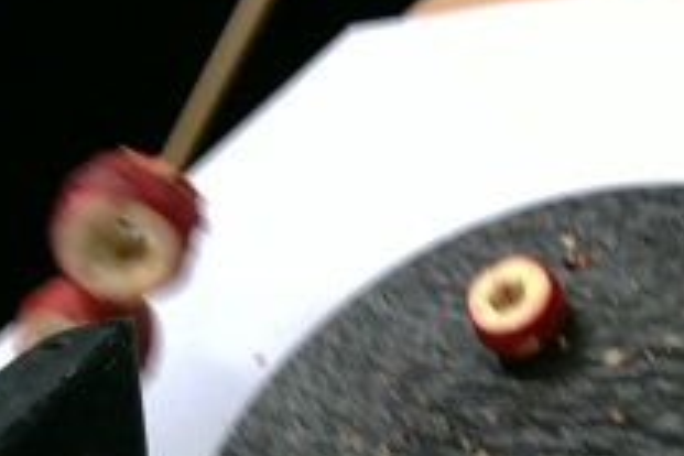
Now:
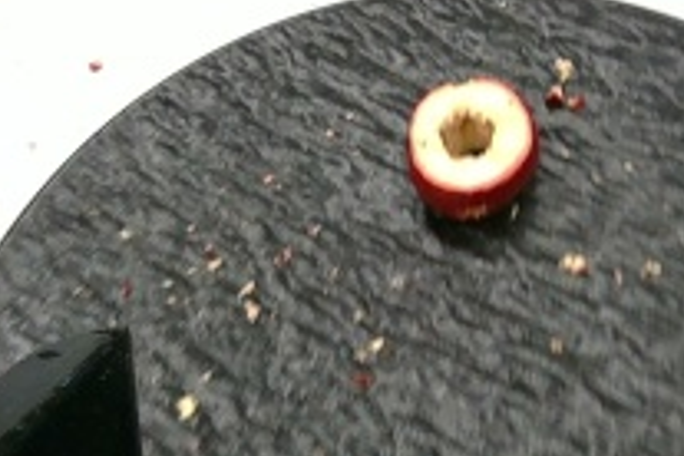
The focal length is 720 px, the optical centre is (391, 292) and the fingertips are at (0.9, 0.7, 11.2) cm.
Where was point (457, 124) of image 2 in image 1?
[499, 291]
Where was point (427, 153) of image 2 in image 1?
[484, 315]
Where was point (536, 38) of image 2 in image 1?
[546, 232]
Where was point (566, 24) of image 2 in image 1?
[563, 218]
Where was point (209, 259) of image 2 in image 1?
[354, 442]
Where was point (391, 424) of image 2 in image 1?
out of view
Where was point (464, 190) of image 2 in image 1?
[512, 329]
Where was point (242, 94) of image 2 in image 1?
[359, 335]
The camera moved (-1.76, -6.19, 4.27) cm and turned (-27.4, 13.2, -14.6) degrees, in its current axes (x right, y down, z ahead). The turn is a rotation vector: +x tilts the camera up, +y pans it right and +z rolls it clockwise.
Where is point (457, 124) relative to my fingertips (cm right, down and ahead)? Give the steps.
Match in image 1: (499, 291)
Lens distortion: small
Corrected for the turn = (499, 291) rotated by (27.4, -13.2, 14.6) degrees = (378, -69)
Shift in y = -69 − 124 = -193 px
Pixels from centre = -69 − 292 = -361 px
Depth = (focal length × move down − pixels from centre × move ahead) / shift = (720 × (-6.19) − (-361) × 4.27) / (-193) = (-4456.8 − (-1541.47)) / (-193) = -2915.33 / (-193) = 15.1 cm
Right of the camera = (x − centre x) × depth / focal length = (457 − 391) × 15.1 / 720 = 1.4 cm
Down from the camera = (y − centre y) × depth / focal length = (124 − 292) × 15.1 / 720 = -3.5 cm
From the fingertips = (right, down, depth) − fingertips = (1.4, -3.5, 15.1) − (0.9, 0.7, 11.2) = (0.5, -4.2, 3.9) cm
Between the fingers? no
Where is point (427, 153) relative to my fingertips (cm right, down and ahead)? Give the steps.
Match in image 1: (484, 315)
Lens distortion: small
Corrected for the turn = (484, 315) rotated by (27.4, -13.2, 14.6) degrees = (355, -46)
Shift in y = -46 − 153 = -199 px
Pixels from centre = -46 − 292 = -338 px
Depth = (focal length × move down − pixels from centre × move ahead) / shift = (720 × (-6.19) − (-338) × 4.27) / (-199) = (-4456.8 − (-1443.26)) / (-199) = -3013.54 / (-199) = 15.1 cm
Right of the camera = (x − centre x) × depth / focal length = (427 − 391) × 15.1 / 720 = 0.8 cm
Down from the camera = (y − centre y) × depth / focal length = (153 − 292) × 15.1 / 720 = -2.9 cm
From the fingertips = (right, down, depth) − fingertips = (0.8, -2.9, 15.1) − (0.9, 0.7, 11.2) = (-0.1, -3.6, 3.9) cm
Between the fingers? no
